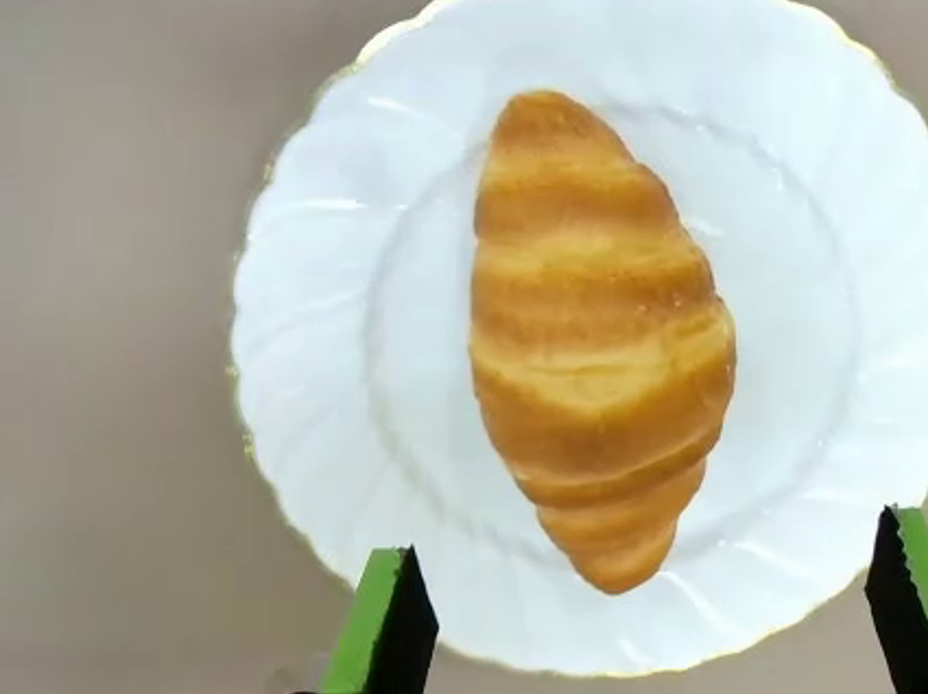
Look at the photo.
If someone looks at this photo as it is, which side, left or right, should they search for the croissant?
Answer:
Right
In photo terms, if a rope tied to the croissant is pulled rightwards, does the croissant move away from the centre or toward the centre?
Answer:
Away from the centre
